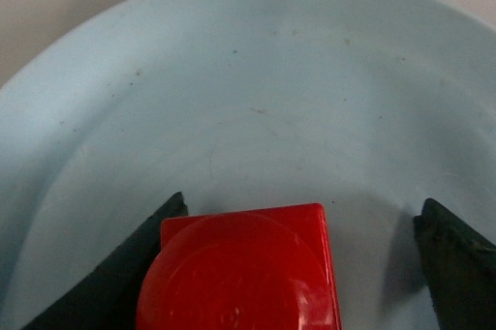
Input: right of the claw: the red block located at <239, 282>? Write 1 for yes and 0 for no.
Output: 0
